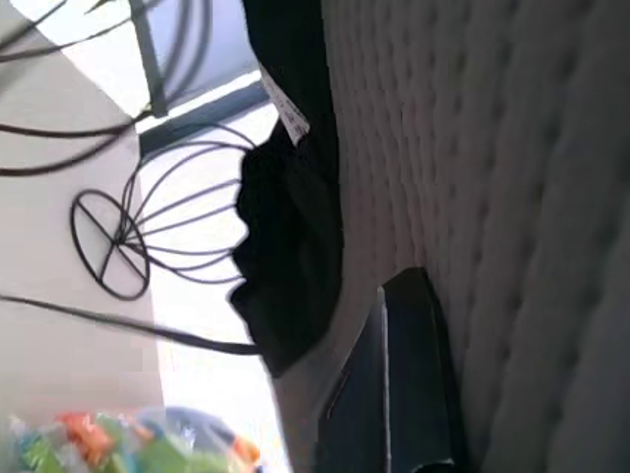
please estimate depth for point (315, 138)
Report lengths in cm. 15.2 cm
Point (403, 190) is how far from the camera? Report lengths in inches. 3.9 in
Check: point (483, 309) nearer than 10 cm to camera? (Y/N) Y
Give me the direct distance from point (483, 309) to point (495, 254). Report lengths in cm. 0.6 cm
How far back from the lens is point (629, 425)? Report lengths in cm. 4.7 cm
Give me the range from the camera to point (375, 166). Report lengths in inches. 4.5 in
